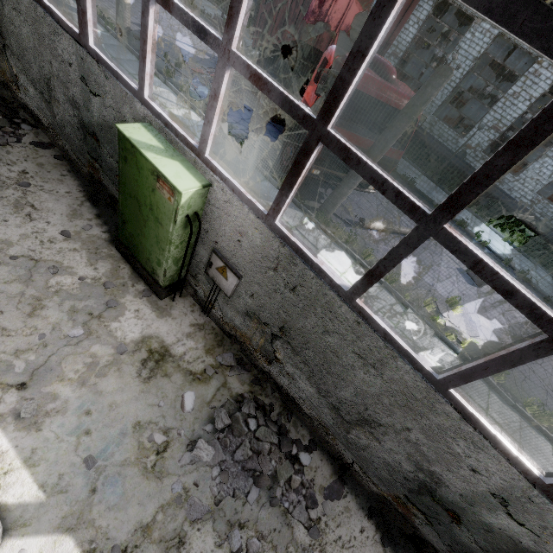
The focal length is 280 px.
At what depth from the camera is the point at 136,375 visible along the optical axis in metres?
4.22

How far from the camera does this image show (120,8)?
10578mm

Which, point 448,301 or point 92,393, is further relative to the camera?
point 448,301

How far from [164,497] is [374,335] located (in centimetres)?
336

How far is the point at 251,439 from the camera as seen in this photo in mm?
4125

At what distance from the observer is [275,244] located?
11.3 feet

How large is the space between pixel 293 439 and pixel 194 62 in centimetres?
1528

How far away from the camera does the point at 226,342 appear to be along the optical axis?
513cm

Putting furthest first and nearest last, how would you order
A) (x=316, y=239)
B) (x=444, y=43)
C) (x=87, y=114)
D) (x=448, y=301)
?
(x=444, y=43) > (x=448, y=301) > (x=316, y=239) > (x=87, y=114)

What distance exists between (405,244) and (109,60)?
15.8ft

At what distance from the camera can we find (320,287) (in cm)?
329

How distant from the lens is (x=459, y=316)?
359 inches

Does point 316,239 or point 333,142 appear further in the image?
point 316,239

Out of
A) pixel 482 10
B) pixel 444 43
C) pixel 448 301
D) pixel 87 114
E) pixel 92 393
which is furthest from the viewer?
pixel 444 43

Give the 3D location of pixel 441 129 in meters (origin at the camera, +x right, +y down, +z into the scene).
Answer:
(12.32, -11.02, 20.69)

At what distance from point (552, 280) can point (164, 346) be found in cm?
2009

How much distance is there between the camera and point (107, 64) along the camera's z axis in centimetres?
397

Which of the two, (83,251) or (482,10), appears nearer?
(482,10)

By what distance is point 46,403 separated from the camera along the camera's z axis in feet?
11.8

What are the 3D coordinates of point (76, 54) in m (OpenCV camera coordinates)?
(-3.07, -3.42, 4.25)

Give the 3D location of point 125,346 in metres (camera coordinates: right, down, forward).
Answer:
(-2.38, 1.11, 4.36)

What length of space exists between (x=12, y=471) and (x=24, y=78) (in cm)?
713

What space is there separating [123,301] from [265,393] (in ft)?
9.68
